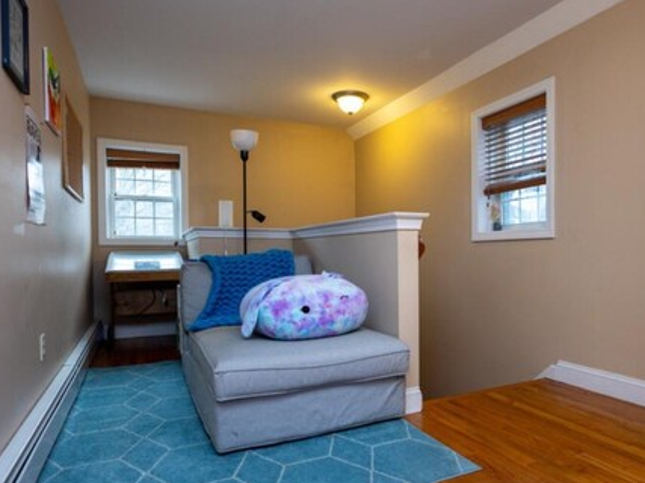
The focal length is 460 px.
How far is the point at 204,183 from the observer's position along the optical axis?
202 inches

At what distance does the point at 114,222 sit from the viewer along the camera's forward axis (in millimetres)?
4935

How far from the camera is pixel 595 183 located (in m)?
2.53

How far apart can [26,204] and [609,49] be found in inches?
117

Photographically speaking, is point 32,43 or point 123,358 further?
point 123,358

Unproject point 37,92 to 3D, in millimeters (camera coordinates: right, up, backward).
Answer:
(-1293, 675, -2321)

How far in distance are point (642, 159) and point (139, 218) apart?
14.7 ft

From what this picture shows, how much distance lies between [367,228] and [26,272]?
4.90ft

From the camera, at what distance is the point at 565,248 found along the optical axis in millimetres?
2695

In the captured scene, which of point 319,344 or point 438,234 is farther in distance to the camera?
point 438,234

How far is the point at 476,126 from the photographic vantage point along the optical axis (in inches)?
140

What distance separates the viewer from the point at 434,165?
4097mm

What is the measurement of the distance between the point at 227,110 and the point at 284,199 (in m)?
1.12

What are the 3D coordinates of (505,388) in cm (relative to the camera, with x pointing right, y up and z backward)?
(108, -87, -260)

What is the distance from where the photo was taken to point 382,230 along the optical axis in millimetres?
2295

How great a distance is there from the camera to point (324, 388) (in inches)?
77.8

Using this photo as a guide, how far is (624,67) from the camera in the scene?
2409mm

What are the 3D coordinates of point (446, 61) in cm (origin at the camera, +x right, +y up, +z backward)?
(101, 145, -372)

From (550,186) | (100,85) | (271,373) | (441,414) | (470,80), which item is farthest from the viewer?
(100,85)

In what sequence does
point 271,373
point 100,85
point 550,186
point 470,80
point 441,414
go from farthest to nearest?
1. point 100,85
2. point 470,80
3. point 550,186
4. point 441,414
5. point 271,373

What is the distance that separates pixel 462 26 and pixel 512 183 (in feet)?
3.69

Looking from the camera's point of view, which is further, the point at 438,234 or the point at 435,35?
the point at 438,234

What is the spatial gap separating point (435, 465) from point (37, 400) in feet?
5.49
